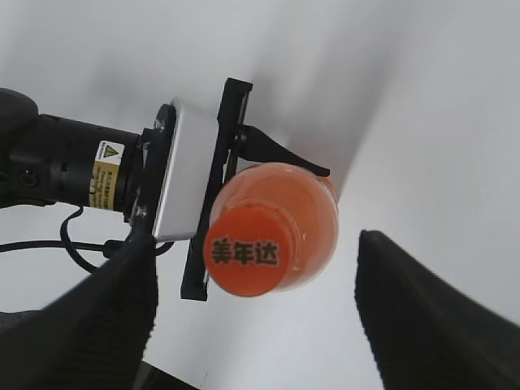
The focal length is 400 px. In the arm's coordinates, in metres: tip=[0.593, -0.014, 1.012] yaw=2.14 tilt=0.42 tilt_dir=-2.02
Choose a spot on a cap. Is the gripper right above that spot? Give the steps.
Cap: pixel (245, 250)
Going straight down, the gripper lands at: (261, 258)
Offset right in the picture ≈ -0.006 m
Offset up in the picture ≈ 0.002 m
Picture right, in the arm's axes = (cos(yaw), sin(yaw)) = (cos(2.14), sin(2.14)) = (-0.539, 0.842)
Picture up, in the arm's axes = (-sin(yaw), cos(yaw)) = (-0.842, -0.539)
Move = offset right * picture right + offset up * picture up = -0.006 * (-0.539, 0.842) + 0.002 * (-0.842, -0.539) = (0.002, -0.006) m
Target = tip + move = (0.593, -0.014) + (0.002, -0.006) = (0.595, -0.020) m
Length of the move = sqrt(0.002^2 + (-0.006)^2) = 0.006 m
Lined up (within 0.02 m)? 0.006 < 0.02, so yes
